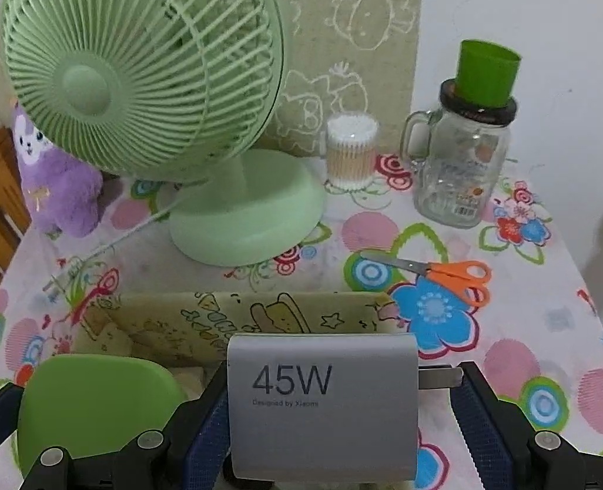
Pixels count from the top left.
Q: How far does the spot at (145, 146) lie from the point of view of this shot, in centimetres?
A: Looks like 20.3 cm.
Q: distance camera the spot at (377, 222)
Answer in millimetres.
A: 365 mm.
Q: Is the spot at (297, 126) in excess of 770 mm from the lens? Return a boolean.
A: false
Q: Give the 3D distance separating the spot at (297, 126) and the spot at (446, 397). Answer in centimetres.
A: Estimated: 34.4 cm.
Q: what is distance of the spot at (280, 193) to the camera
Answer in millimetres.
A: The spot at (280, 193) sits about 373 mm away.
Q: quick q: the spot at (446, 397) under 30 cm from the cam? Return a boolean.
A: true
